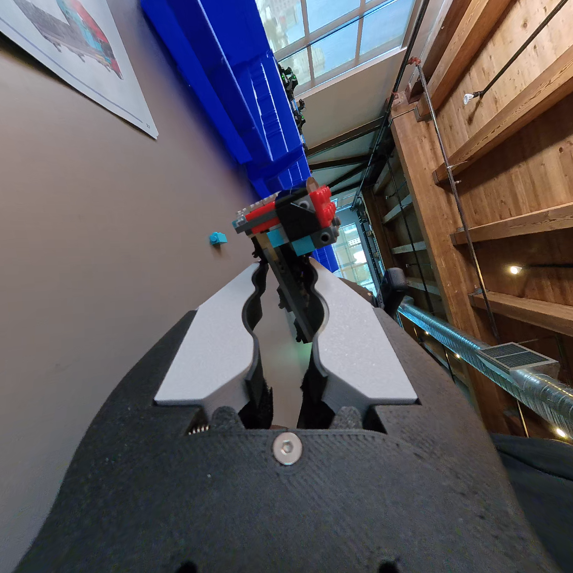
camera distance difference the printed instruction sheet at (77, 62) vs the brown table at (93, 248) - 2.2 centimeters
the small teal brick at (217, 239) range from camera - 21.1 centimeters
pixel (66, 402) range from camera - 7.9 centimeters
